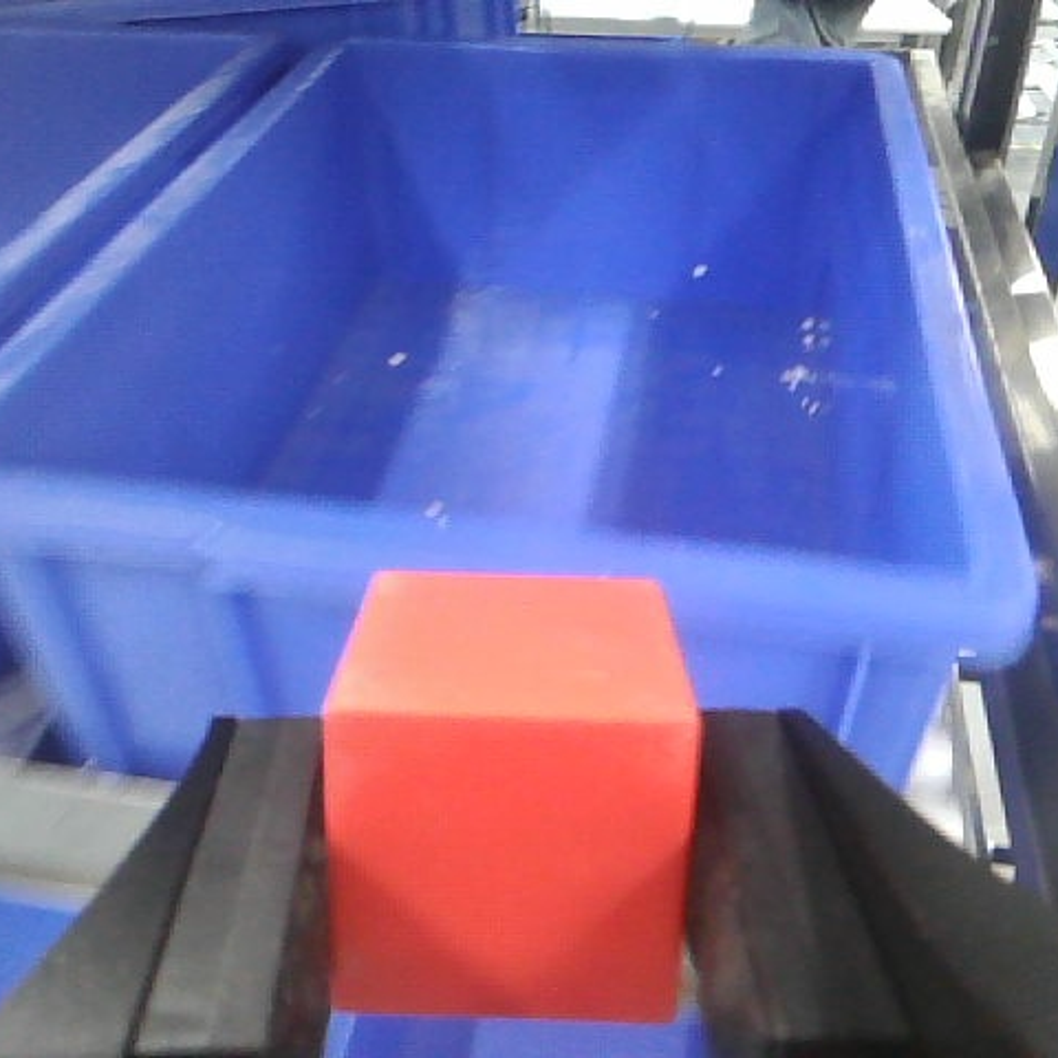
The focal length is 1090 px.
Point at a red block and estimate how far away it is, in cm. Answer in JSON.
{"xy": [510, 796], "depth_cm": 10.0}
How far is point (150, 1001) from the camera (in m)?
0.072
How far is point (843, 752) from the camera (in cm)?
10.0
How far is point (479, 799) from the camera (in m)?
0.100
